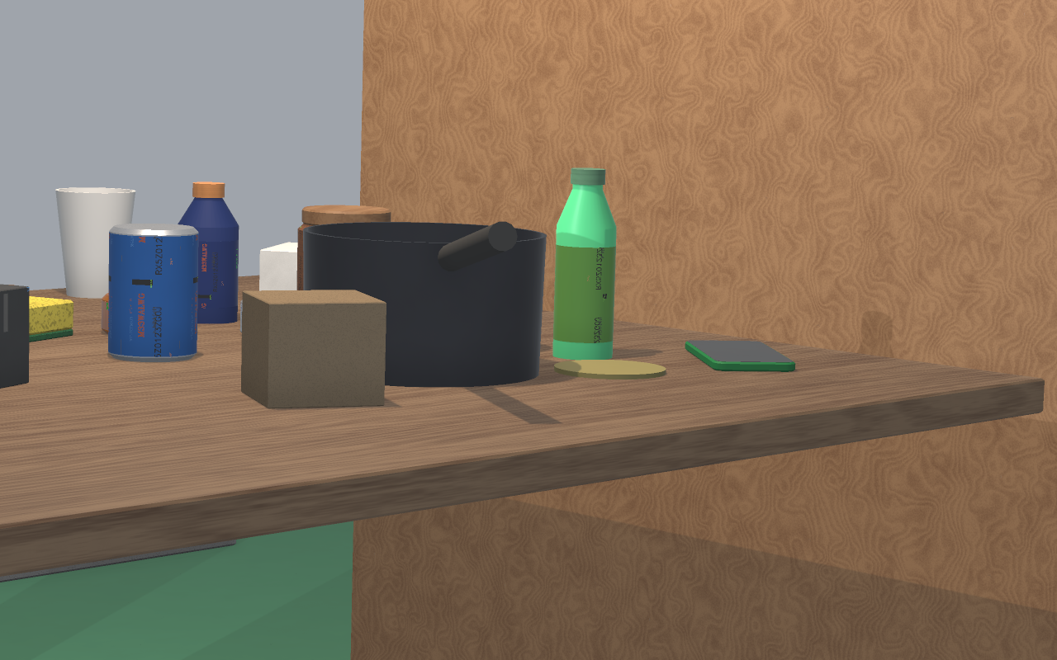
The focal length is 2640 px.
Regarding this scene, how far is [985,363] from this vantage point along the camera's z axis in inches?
96.29

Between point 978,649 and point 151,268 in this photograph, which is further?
point 978,649

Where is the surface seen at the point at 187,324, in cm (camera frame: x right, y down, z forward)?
(-28.3, -0.4, 219.8)

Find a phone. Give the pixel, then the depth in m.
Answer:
[739,355], 2.272 m

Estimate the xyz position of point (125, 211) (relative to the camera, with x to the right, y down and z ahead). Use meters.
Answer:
(-0.404, -0.119, 2.647)

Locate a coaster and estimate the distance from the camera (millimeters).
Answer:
(609,369), 2196 millimeters

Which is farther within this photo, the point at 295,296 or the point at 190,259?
the point at 190,259

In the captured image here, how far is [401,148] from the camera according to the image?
297.8cm

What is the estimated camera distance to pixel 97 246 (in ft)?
8.65

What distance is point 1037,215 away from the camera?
239.6cm

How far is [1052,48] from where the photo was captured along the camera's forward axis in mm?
2373

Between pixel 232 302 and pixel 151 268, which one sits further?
pixel 232 302

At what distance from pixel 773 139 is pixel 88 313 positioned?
68.8 cm

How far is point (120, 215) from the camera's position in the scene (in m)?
2.64

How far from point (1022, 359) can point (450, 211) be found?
760 millimetres

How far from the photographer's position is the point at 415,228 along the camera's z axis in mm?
2266

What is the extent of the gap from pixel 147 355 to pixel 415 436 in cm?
41.6

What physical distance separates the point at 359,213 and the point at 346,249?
0.32m

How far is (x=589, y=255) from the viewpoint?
7.440 feet
